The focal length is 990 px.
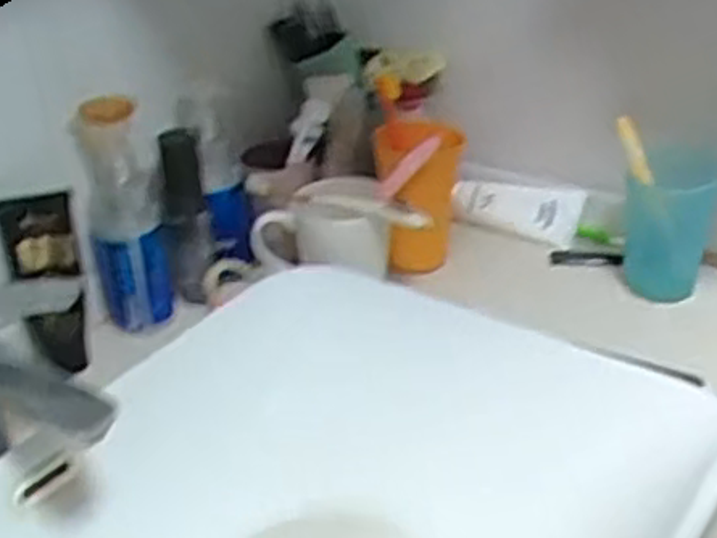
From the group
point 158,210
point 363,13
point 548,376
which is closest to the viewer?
point 548,376

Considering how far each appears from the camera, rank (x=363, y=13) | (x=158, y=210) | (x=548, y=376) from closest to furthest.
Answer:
(x=548, y=376)
(x=158, y=210)
(x=363, y=13)

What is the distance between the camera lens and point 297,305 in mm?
771

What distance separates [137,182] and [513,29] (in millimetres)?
365

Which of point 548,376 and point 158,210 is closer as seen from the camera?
point 548,376

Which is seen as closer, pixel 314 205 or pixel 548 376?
pixel 548 376

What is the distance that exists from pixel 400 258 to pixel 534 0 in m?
0.256

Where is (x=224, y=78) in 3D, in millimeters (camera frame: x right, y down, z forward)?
(-127, -181, 937)

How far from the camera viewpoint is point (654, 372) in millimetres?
708

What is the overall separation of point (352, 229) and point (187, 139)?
0.524 feet

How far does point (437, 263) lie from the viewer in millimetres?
923

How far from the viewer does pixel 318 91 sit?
961mm

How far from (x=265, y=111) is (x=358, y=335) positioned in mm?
308

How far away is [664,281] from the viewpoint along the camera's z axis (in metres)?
0.912

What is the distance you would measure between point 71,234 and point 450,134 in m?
0.327

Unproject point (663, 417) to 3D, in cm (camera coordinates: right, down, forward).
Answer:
(21.3, 10.4, 69.3)

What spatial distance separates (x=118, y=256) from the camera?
810 mm

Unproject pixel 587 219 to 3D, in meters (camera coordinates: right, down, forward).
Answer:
(0.225, -0.048, 0.974)

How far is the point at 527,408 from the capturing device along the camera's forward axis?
0.723 m

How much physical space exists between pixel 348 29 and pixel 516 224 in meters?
0.258

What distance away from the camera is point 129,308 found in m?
0.836

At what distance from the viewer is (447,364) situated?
75.6 centimetres
